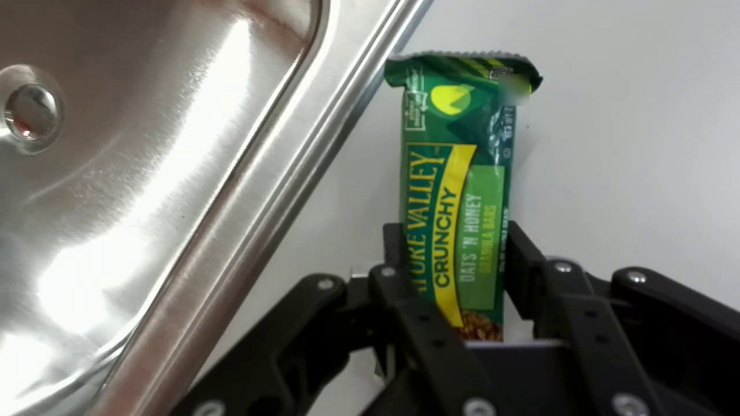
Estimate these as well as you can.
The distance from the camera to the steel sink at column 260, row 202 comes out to 18.8 cm.
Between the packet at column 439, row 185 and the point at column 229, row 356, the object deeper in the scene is the packet at column 439, row 185.
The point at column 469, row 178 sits 14.7 cm from the camera.
